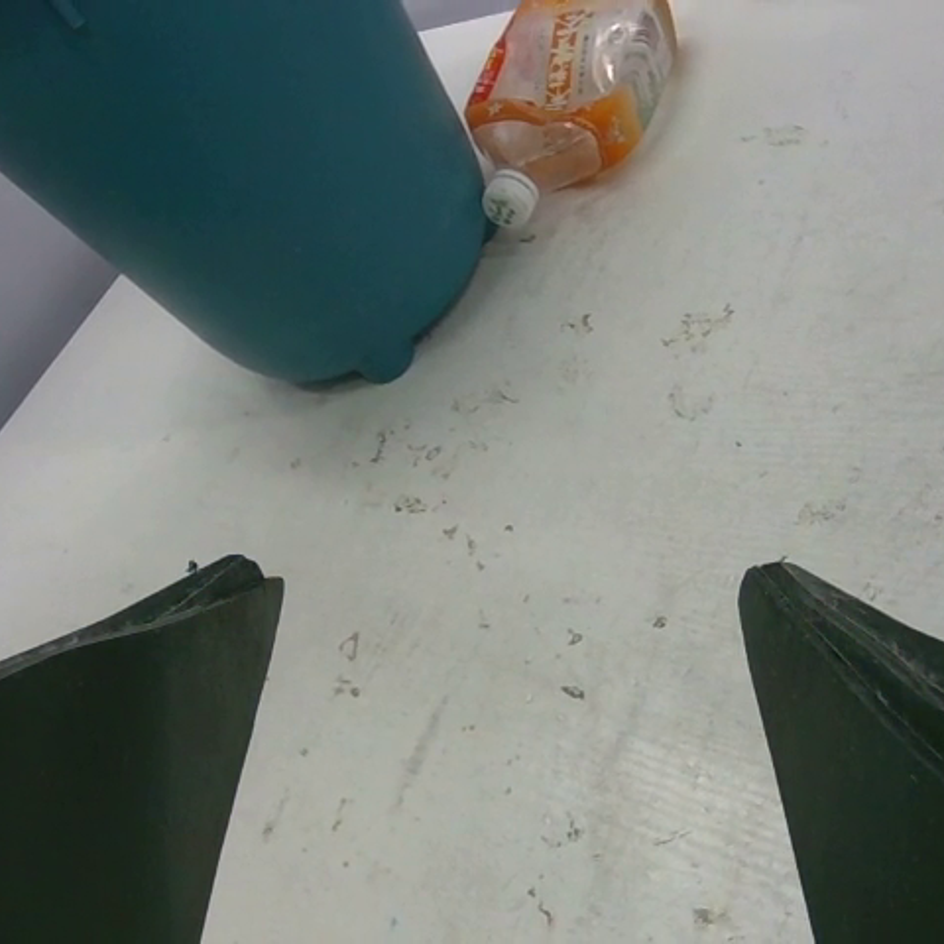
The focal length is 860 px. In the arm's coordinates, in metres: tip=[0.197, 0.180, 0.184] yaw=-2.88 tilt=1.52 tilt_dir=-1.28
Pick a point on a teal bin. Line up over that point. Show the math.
Teal bin: pixel (231, 132)
Going straight down, the gripper lands at: (757, 826)
Offset right in the picture ≈ -0.149 m
Offset up in the picture ≈ 0.268 m
Picture right, in the arm's axes = (cos(yaw), sin(yaw)) = (cos(-2.88), sin(-2.88)) = (-0.966, -0.259)
Picture up, in the arm's axes = (-sin(yaw), cos(yaw)) = (0.259, -0.966)
Move = offset right * picture right + offset up * picture up = -0.149 * (-0.966, -0.259) + 0.268 * (0.259, -0.966) = (0.213, -0.220) m
Target = tip + move = (0.197, 0.180) + (0.213, -0.220) = (0.410, -0.040) m
Length of the move = sqrt(0.213^2 + (-0.220)^2) = 0.306 m
Already lined up (within 0.02 m)? 0.306 >= 0.02, so no
